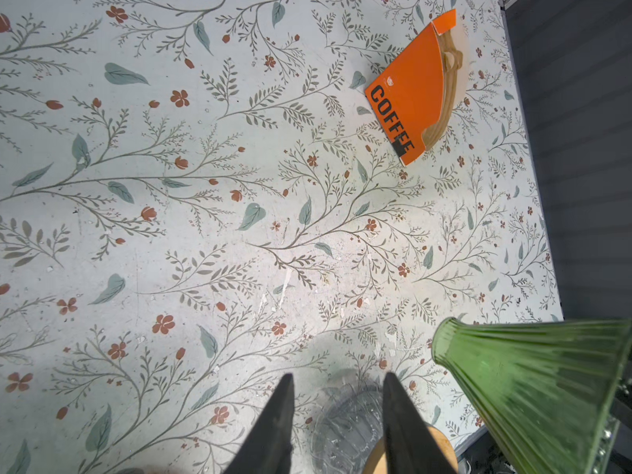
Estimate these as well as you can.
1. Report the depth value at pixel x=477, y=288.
It's roughly 16.1 inches from the lens.
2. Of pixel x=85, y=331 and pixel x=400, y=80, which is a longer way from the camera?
Pixel x=400, y=80 is the farther one.
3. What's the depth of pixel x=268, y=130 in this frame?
12.0 inches.
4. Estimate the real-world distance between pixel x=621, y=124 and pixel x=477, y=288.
Roughly 15.3 inches.
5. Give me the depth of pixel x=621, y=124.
Around 16.9 inches.
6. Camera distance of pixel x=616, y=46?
Estimated at 16.6 inches.
